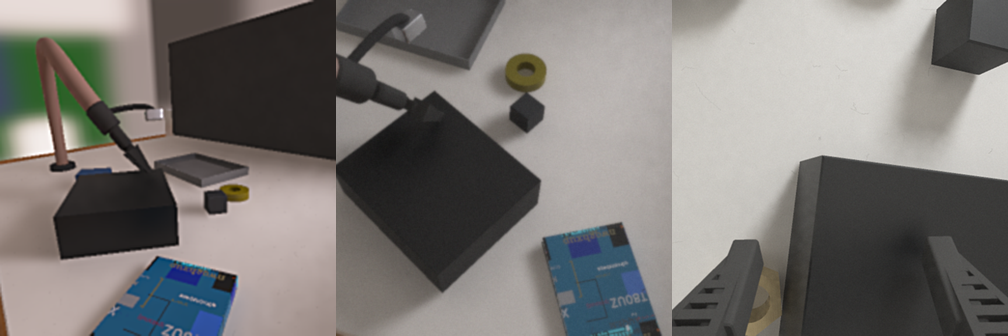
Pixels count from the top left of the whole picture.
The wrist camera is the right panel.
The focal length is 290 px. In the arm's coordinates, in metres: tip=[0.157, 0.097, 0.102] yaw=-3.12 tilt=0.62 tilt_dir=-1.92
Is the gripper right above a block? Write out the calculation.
Block: pixel (978, 34)
Spot straight below the gripper: (812, 219)
Error right in the picture ≈ 0.093 m
Error up in the picture ≈ 0.108 m
Picture right, in the arm's axes = (cos(yaw), sin(yaw)) = (cos(-3.12), sin(-3.12)) = (-1.000, -0.022)
Picture up, in the arm's axes = (-sin(yaw), cos(yaw)) = (0.022, -1.000)
Move = error right × picture right + error up × picture up = 0.093 × (-1.000, -0.022) + 0.108 × (0.022, -1.000) = (-0.091, -0.110) m
Goal = tip + move = (0.157, 0.097) + (-0.091, -0.110) = (0.066, -0.013) m
Length of the move = √((-0.091)² + (-0.110)²) = 0.143 m
Lined up (within 0.02 m)? 0.143 ≥ 0.02, so no
